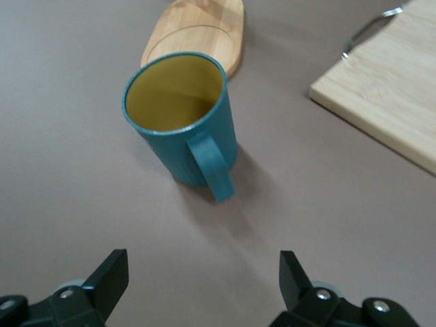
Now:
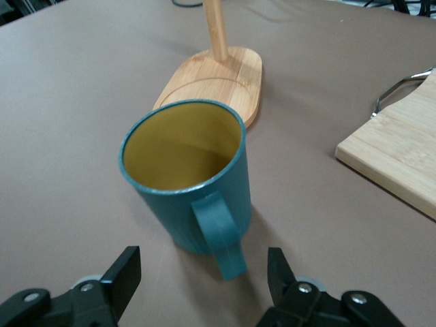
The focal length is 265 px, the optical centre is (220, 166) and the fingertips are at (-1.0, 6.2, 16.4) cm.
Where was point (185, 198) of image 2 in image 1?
[181, 137]
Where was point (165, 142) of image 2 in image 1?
[159, 92]
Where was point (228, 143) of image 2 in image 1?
[212, 90]
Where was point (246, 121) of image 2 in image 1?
[230, 68]
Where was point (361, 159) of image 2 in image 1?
[330, 97]
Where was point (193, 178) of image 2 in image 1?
[185, 120]
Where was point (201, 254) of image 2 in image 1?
[198, 185]
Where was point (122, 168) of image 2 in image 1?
[126, 116]
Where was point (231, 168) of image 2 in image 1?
[217, 110]
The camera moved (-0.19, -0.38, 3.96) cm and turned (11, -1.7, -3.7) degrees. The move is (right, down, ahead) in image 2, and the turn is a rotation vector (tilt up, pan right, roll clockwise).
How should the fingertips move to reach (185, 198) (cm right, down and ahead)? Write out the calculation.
Same point in image 1: (181, 137)
Lens distortion: small
Without the rotation = (181, 137) rotated by (-11, 1.7, 3.7) degrees = (189, 186)
Shift in y = 186 - 198 = -12 px
Pixels from centre = 186 - 166 = 20 px
Depth = (focal length * move down - pixels from centre * move ahead) / shift = (265 * (-0.38) - 20 * 3.96) / (-12) = (-100.7 - 79.2) / (-12) = -179.9 / (-12) = 15.0 cm
Right of the camera = (x - centre x) * depth / focal length = (185 - 220) * 15.0 / 265 = -2.0 cm
Down from the camera = (y - centre y) * depth / focal length = (198 - 166) * 15.0 / 265 = 1.8 cm
From the fingertips = (right, down, depth) - fingertips = (-2.0, 1.8, 15.0) - (-1.0, 6.2, 16.4) = (-1.0, -4.4, -1.4) cm
Between the fingers? no
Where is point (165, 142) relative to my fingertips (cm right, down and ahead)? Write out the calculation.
Same point in image 1: (159, 92)
Lens distortion: small
Without the rotation = (159, 92) rotated by (-11, 1.7, 3.7) degrees = (172, 142)
Shift in x = 172 - 165 = 7 px, too small to triangulate
Estimated depth ~ 20.7 cm
Right of the camera = (x - centre x) * depth / focal length = (165 - 220) * 20.7 / 265 = -4.3 cm
Down from the camera = (y - centre y) * depth / focal length = (142 - 166) * 20.7 / 265 = -1.9 cm
From the fingertips = (right, down, depth) - fingertips = (-4.3, -1.9, 20.7) - (-1.0, 6.2, 16.4) = (-3.3, -8.1, 4.3) cm
Between the fingers? no
